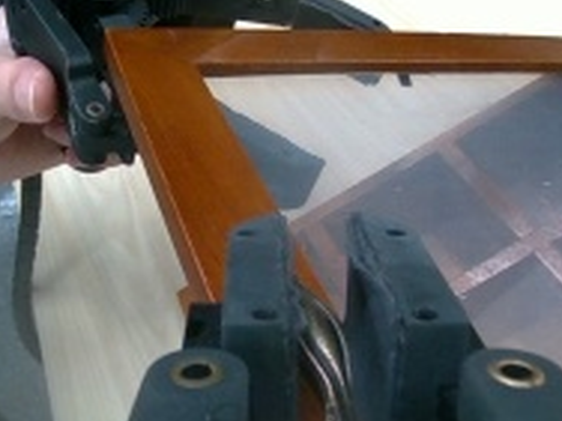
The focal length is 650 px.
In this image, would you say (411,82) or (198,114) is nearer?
(198,114)

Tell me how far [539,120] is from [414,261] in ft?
0.541

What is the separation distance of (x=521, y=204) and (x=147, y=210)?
260 mm

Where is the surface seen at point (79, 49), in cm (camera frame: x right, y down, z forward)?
(-6.3, -5.0, 20.2)

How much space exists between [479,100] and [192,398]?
196 mm

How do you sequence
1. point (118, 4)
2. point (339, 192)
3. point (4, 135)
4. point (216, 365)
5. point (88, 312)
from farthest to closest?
1. point (88, 312)
2. point (4, 135)
3. point (118, 4)
4. point (339, 192)
5. point (216, 365)

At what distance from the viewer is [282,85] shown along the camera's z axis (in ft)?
0.699

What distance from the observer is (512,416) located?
0.063 metres

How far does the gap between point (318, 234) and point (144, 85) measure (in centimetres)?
7.0

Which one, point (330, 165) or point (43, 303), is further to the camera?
point (43, 303)

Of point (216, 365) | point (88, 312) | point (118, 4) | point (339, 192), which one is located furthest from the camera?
point (88, 312)

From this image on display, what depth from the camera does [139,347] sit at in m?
0.339

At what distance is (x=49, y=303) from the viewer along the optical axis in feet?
1.265

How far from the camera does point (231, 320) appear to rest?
3.08 inches

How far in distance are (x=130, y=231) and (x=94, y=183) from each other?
0.064m

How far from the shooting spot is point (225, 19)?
0.256 meters

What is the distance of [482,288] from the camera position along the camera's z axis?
169 millimetres

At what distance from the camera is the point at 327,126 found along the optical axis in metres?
0.203

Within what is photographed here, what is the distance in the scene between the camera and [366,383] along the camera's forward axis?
0.089 meters

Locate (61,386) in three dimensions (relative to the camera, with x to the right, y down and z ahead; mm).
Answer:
(-118, 95, 342)

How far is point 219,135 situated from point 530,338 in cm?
9.6

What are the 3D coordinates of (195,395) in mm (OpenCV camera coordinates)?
(-9, 19, 65)

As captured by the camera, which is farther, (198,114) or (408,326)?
(198,114)
